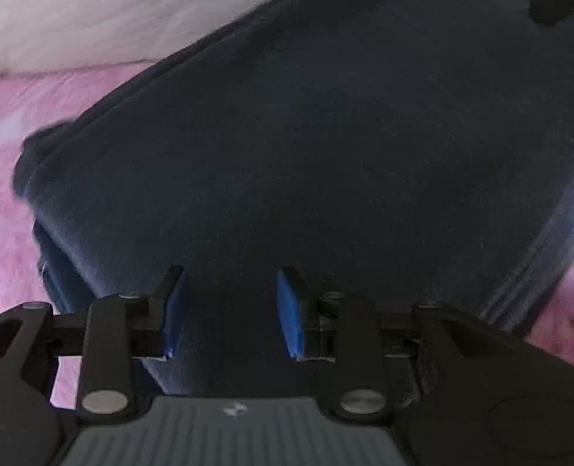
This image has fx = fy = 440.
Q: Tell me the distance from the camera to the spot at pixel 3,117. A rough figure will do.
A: ~42 centimetres.
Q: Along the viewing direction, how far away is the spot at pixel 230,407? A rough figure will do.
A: ~6 centimetres.
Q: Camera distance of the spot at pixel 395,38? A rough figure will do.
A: ~17 centimetres.
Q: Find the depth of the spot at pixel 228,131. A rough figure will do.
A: ~15 centimetres.
